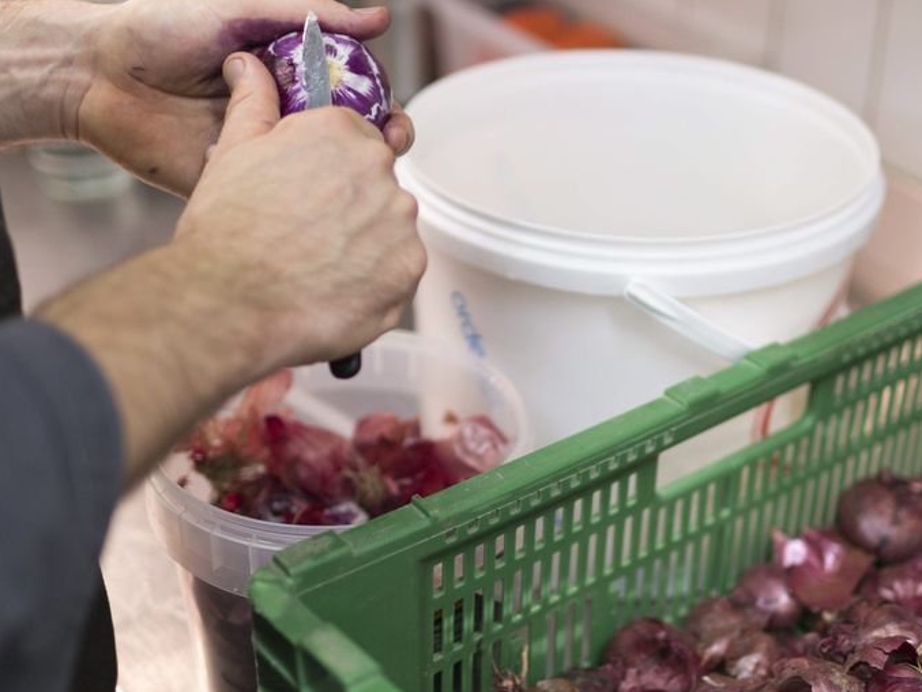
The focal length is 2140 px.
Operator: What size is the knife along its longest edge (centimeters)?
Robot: around 15.9 centimetres
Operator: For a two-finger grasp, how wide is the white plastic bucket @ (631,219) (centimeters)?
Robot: around 24.9 centimetres
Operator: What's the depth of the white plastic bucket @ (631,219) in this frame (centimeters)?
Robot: around 124.5 centimetres
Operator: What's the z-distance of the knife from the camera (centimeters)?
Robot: around 92.9 centimetres
